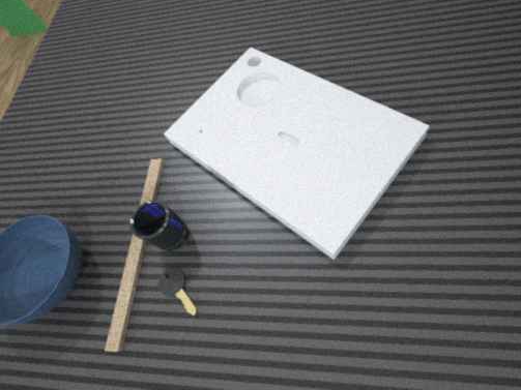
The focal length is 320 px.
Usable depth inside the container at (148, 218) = 4.0 centimetres
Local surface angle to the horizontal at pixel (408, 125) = 0 deg
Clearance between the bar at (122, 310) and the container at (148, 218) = 1.2 centimetres
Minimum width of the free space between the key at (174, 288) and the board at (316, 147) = 8.6 centimetres
